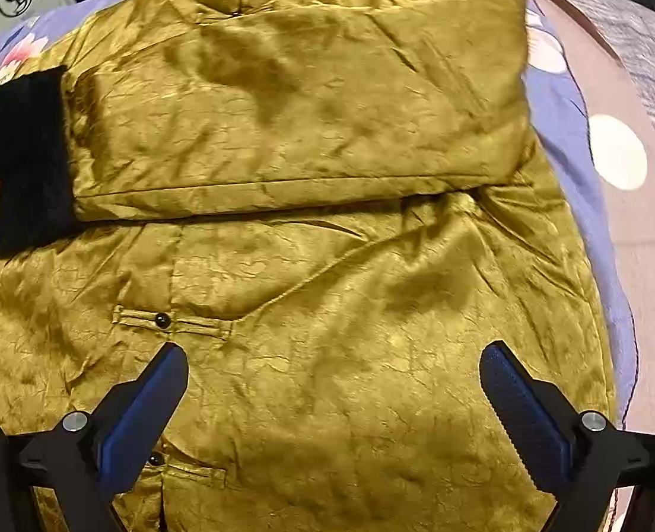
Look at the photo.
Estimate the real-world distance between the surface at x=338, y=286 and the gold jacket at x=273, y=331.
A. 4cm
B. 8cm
A. 4cm
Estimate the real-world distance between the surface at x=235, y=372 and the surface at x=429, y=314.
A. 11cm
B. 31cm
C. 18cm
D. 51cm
A. 11cm
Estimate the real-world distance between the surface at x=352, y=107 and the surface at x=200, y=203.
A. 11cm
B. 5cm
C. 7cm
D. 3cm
A. 11cm
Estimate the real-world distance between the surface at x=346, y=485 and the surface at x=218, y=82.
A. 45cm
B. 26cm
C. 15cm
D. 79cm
B. 26cm
